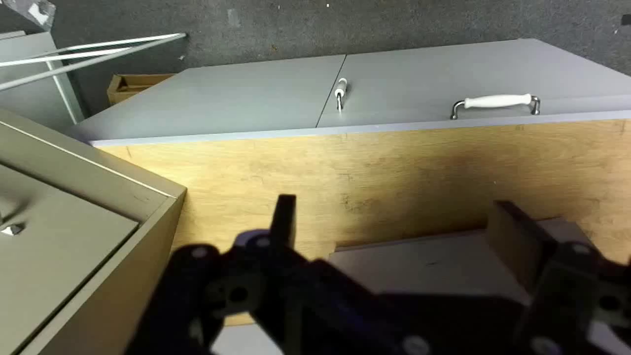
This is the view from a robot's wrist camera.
Tell me the distance from the camera to the spot at (300,270). Tell me briefly.
Answer: Roughly 9.5 centimetres from the viewpoint.
Which one is more in the foreground, the spot at (587,293) or the spot at (532,277)? Answer in a sentence.
Answer: The nearer one is the spot at (587,293).
Assess if the spot at (243,259) is at a larger distance from the camera than the spot at (500,310).
Answer: Yes
Can you measure the spot at (500,310) to the spot at (532,277)? Answer in a sentence.
Answer: My estimate is 4.8 centimetres.
